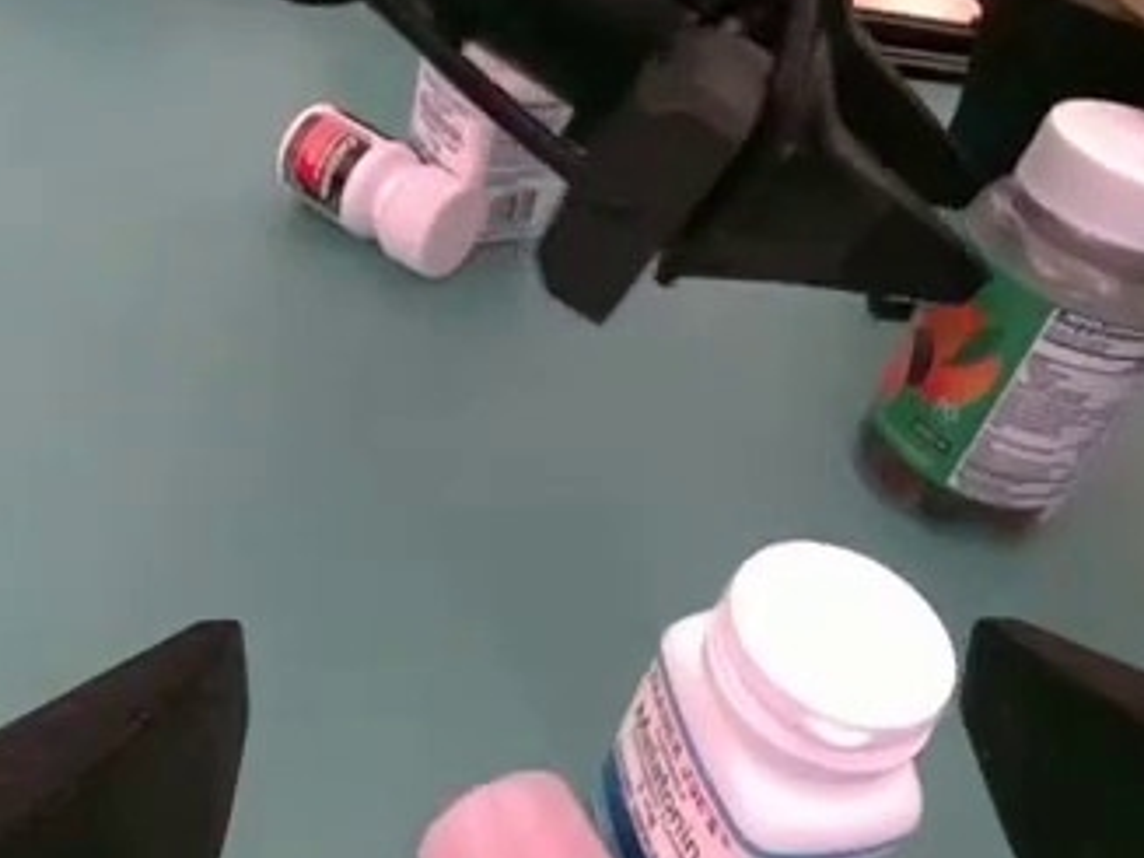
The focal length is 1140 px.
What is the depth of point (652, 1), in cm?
24.9
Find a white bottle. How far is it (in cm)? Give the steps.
Pixel: (757, 800)
Edge pixels: (656, 666), (883, 853)
Apparent span = √((883 − 656)² + (853 − 666)²) = 294 px
True span ≈ 4.9 cm
Distance from the camera = focal length × true span ÷ apparent span = 1140 × 4.9 ÷ 294 = 19.0 cm
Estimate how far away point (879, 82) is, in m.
0.308
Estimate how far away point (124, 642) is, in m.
0.257
